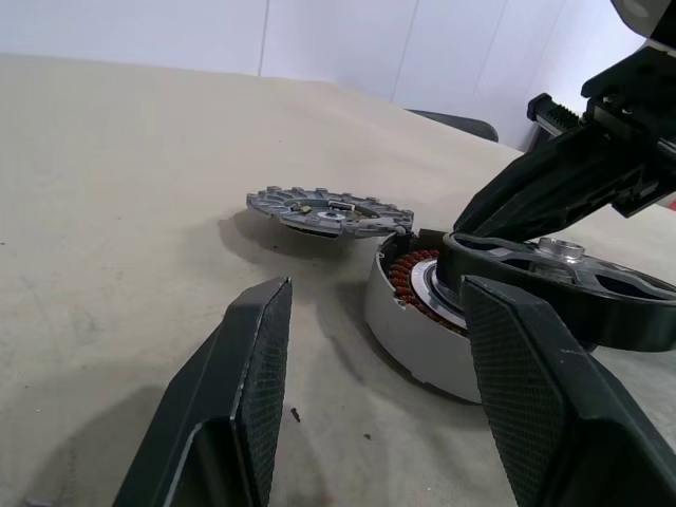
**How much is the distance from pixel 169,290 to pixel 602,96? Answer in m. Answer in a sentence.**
The Euclidean distance from pixel 169,290 to pixel 602,96 measures 0.19 meters.

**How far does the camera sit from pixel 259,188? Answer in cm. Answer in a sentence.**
The range from the camera to pixel 259,188 is 29 centimeters.

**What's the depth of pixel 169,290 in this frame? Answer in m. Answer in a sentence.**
The camera sees pixel 169,290 at a depth of 0.17 meters.

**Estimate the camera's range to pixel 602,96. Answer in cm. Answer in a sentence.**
Along the camera's viewing axis, pixel 602,96 is 16 centimeters out.

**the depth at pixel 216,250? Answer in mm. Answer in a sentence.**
Measured from the camera, pixel 216,250 is 211 millimeters away.

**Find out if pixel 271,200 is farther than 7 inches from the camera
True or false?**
True

